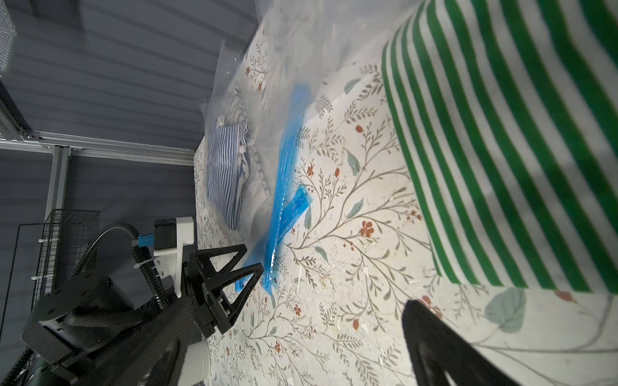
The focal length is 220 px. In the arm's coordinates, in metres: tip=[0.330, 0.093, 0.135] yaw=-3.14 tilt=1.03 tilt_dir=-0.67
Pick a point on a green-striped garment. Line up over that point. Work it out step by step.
Green-striped garment: at (501, 150)
Going straight down, the gripper lands at: (426, 269)
Offset right in the image ≈ 0.057 m
Offset up in the image ≈ 0.070 m
Image right, in the arm's axes = (cos(yaw), sin(yaw)) = (cos(-3.14), sin(-3.14)) = (-1.000, -0.002)
Image up, in the arm's axes = (-sin(yaw), cos(yaw)) = (0.002, -1.000)
Move = offset right × image right + offset up × image up = 0.057 × (-1.000, -0.002) + 0.070 × (0.002, -1.000) = (-0.057, -0.070) m
Goal = tip + move = (0.330, 0.093) + (-0.057, -0.070) = (0.273, 0.023) m
Length of the move = √((-0.057)² + (-0.070)²) = 0.090 m
Lined up before the move (within 0.02 m)? 0.090 ≥ 0.02, so no
